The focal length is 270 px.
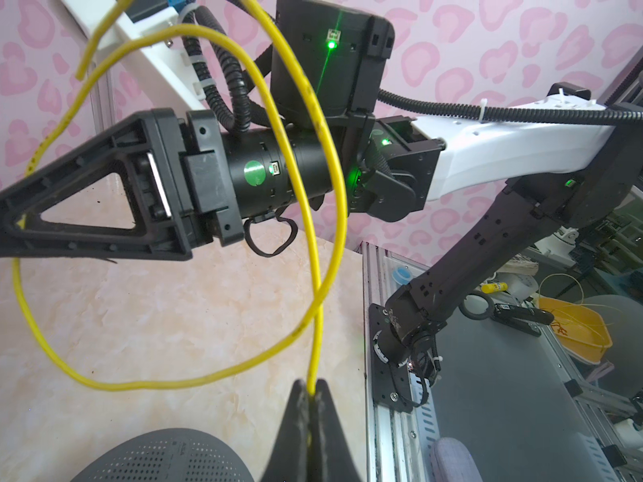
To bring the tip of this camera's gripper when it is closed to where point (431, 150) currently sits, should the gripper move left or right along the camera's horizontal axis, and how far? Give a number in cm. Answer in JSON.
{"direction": "right", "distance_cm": 8.7}

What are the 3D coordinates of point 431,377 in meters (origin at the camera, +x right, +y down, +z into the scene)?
(0.209, 0.244, 0.529)

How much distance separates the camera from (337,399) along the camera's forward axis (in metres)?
0.440

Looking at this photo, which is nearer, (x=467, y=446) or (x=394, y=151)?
(x=394, y=151)

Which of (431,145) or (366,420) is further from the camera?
(366,420)

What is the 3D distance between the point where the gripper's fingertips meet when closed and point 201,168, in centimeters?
10.7

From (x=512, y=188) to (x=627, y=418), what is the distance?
719mm

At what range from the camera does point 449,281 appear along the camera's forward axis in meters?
0.392

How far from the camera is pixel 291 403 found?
0.080 metres

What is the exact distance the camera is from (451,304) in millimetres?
399

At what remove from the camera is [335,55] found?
0.500ft

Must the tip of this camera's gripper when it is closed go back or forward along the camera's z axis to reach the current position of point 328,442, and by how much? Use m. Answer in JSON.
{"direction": "back", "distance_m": 0.028}

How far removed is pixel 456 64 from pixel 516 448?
0.676 meters

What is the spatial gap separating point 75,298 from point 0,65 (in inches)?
15.32

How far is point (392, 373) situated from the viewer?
1.627ft

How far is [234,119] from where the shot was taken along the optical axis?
0.153m

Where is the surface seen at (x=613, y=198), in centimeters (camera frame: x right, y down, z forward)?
(28.0, -3.9, 27.4)

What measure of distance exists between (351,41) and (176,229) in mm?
134

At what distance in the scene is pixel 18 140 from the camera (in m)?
0.482

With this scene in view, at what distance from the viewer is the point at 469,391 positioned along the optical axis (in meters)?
0.547

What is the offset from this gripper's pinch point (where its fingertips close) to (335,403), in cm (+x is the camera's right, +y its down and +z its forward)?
(2.7, 19.3, 34.0)

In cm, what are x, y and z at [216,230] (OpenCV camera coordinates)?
(-5.7, -0.5, 14.3)

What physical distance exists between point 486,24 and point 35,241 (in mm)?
692

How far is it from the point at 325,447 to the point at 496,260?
0.366 meters

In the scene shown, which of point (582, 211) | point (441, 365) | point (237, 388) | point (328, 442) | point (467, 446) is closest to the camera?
point (328, 442)

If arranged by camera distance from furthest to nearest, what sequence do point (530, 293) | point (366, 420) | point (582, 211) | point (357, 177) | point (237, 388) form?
point (530, 293)
point (366, 420)
point (237, 388)
point (582, 211)
point (357, 177)
